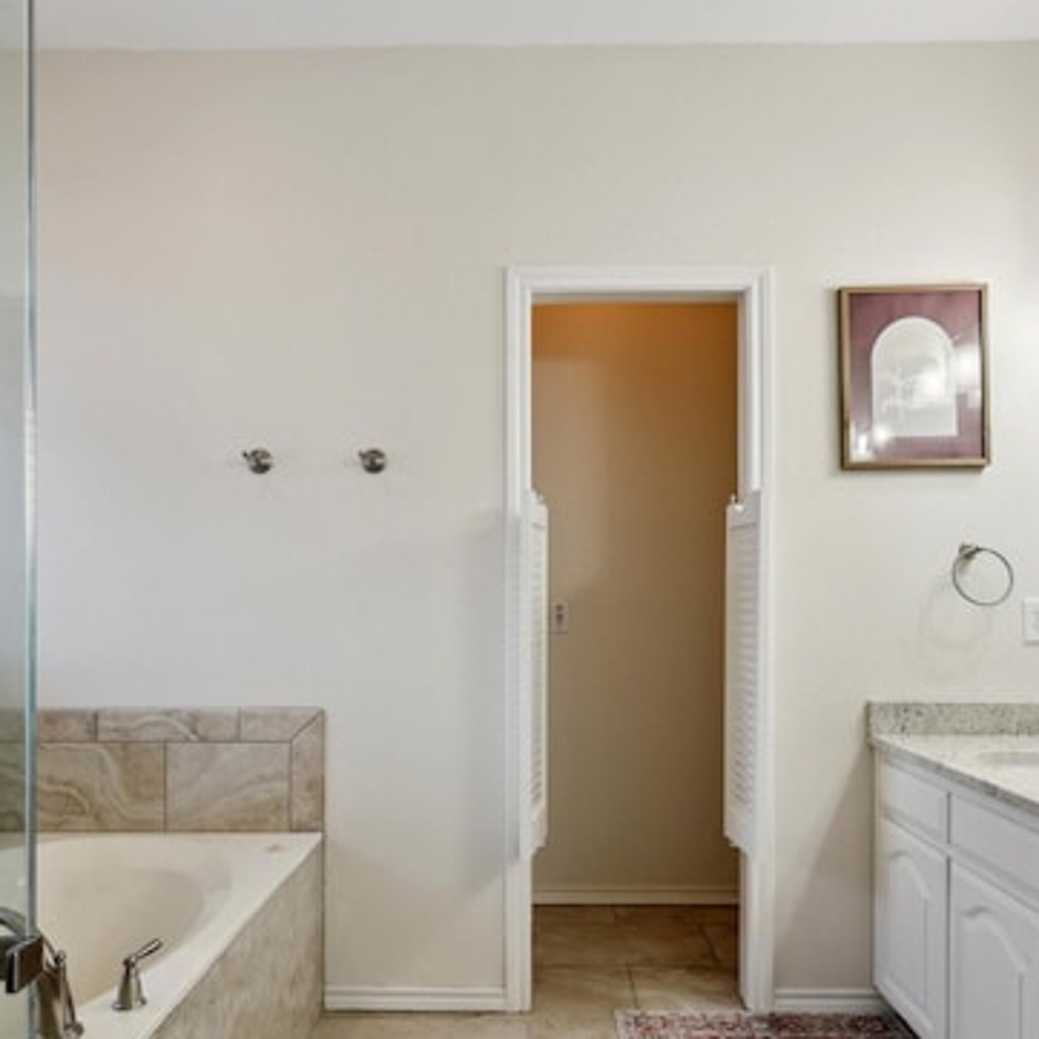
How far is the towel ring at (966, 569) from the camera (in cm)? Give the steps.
Edges: (948, 575), (1015, 575)
True size ≈ 18.8 cm
Size in the image = 1015 − 948 = 67 px
Focal length ≈ 940 px
Distance = focal length × true size / size in the image = 940 × 18.8 / 67 = 263.8 cm
